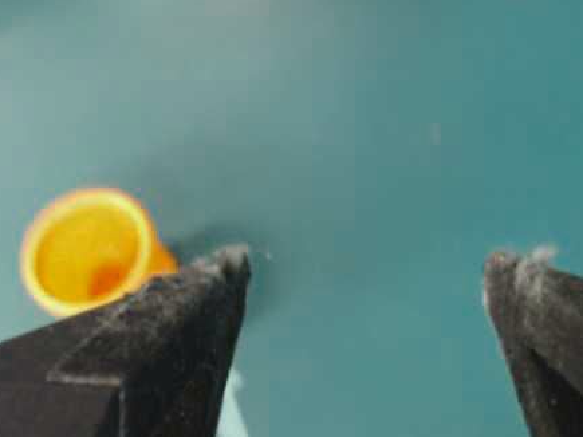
3D distance between the spot at [270, 130] and the round yellow-orange cup seen at [86, 247]: 0.109 m
estimated 3D distance, the spot at [468, 73] to the spot at [504, 224]: 0.083 m
depth of the round yellow-orange cup seen at [86, 247]: 0.420 m
the spot at [22, 164] depth from viewpoint: 0.475 m
the spot at [270, 130] z-depth: 0.451 m
depth to the spot at [291, 350]: 0.408 m
